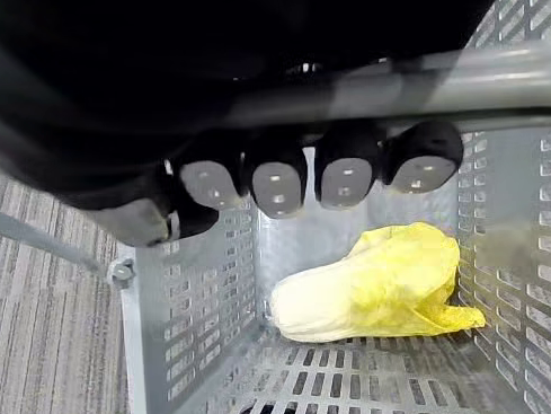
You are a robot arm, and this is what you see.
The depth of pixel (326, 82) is 7 cm.
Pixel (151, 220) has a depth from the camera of 9 cm.
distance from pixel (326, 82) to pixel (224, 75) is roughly 2 cm
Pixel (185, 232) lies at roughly 11 cm from the camera.
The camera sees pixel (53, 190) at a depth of 7 cm.
